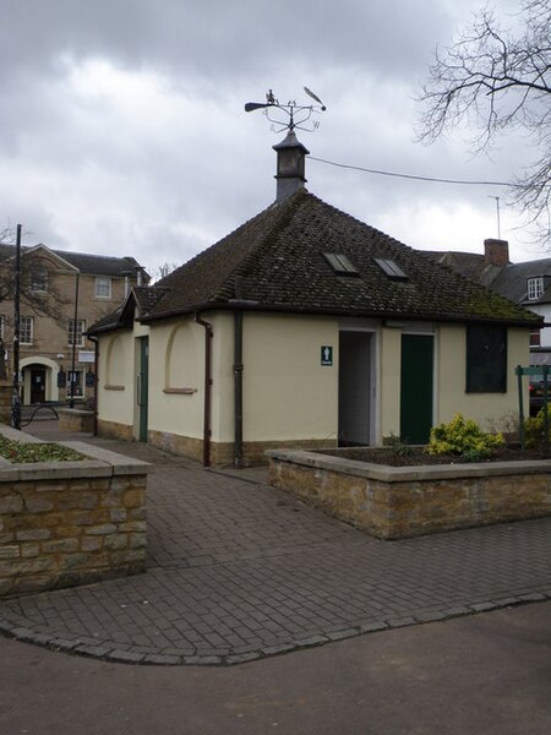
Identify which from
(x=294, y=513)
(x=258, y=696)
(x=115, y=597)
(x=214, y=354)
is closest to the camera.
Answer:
(x=258, y=696)

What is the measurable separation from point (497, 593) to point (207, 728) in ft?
10.9

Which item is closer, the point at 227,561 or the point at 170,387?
the point at 227,561

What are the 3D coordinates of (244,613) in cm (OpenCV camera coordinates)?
(-25, 193, 585)

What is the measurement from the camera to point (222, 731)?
3906 millimetres

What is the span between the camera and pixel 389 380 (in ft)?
48.0

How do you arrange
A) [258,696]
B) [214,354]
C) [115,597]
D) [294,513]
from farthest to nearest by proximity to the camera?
[214,354] > [294,513] > [115,597] > [258,696]

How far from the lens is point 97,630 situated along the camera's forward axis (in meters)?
5.45

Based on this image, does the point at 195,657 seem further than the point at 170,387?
No

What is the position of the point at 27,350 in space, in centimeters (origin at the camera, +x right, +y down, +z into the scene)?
(-1762, -117, 5278)

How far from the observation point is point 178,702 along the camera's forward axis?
4281 mm

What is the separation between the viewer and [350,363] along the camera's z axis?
15766 millimetres

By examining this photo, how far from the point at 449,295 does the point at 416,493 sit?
8.47 m

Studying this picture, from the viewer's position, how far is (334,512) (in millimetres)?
9055

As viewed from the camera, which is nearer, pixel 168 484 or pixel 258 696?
pixel 258 696

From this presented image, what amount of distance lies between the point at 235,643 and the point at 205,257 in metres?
13.6

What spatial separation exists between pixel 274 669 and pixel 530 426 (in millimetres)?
8545

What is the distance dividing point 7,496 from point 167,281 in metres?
13.1

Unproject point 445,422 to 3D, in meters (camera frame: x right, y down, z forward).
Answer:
(3.46, 1.11, 15.15)

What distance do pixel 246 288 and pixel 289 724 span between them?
984 centimetres

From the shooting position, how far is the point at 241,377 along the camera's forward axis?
12.9m

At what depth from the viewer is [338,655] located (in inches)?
197

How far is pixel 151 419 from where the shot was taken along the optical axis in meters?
16.3
